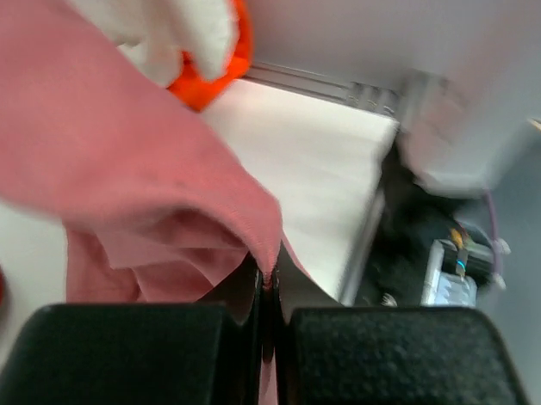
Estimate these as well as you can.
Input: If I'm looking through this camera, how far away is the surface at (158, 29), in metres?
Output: 0.453 metres.
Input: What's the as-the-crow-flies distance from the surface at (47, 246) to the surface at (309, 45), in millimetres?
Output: 497 millimetres.
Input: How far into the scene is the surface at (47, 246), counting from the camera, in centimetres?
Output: 41.3 centimetres.
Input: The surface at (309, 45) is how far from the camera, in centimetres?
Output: 57.3 centimetres.
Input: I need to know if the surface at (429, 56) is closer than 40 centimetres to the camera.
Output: No.
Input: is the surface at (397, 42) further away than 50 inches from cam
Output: No.
